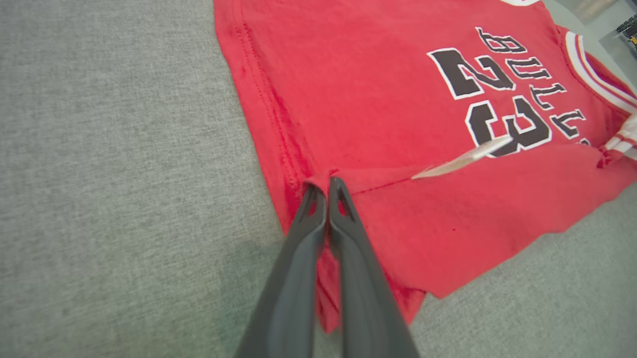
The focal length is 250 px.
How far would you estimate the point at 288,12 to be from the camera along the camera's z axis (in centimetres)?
16.0

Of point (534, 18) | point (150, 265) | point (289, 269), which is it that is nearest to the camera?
point (289, 269)

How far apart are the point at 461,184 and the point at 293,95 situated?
108mm

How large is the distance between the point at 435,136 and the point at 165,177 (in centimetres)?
15.2

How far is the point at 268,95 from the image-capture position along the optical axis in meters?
0.134

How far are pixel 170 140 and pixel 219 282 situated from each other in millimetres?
67

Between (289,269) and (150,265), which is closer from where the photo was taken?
(289,269)

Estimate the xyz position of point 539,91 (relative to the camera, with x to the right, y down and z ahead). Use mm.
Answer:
(202, -80, 214)

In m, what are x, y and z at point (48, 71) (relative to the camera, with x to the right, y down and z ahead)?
(-0.128, -0.051, 0.109)

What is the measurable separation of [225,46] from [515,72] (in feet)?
0.804

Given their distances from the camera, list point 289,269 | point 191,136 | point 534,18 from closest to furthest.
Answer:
1. point 289,269
2. point 191,136
3. point 534,18

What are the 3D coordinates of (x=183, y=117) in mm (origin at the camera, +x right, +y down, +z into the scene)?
(-65, -30, 118)

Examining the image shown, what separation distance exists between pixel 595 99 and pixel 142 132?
40.5 centimetres

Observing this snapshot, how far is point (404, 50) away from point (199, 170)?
0.161 meters

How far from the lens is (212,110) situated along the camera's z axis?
123 millimetres

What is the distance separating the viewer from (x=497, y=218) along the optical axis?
0.137m

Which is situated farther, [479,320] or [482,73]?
[482,73]

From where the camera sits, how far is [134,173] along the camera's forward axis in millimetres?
104

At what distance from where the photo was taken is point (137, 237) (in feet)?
0.319

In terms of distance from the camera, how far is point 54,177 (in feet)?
0.313

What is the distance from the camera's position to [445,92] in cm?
17.0

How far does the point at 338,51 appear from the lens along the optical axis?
0.528ft

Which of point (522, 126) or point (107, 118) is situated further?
point (522, 126)
